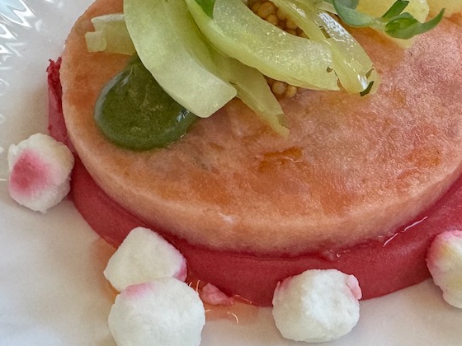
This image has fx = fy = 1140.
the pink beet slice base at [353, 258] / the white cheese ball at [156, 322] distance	41 mm
